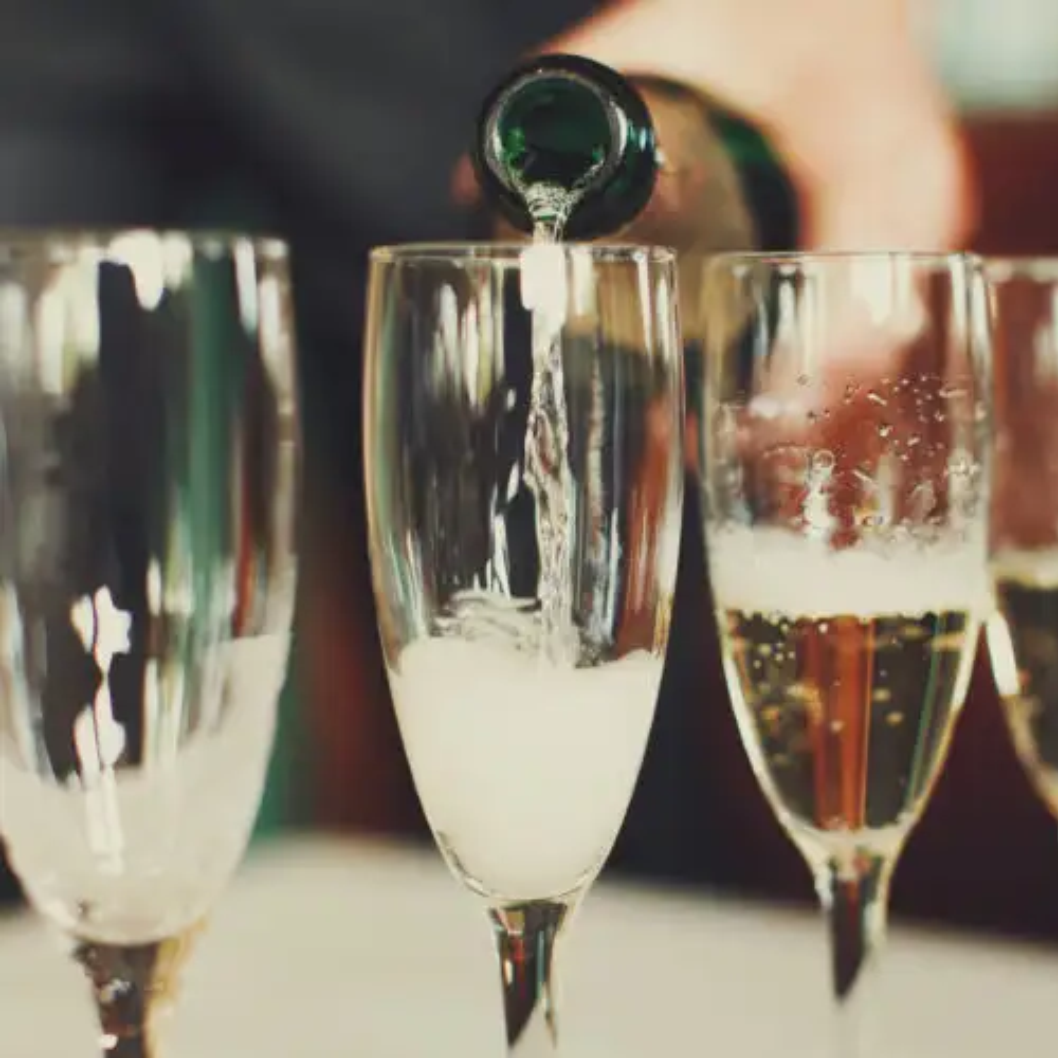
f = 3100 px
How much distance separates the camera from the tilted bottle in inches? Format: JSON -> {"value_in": 19.5}
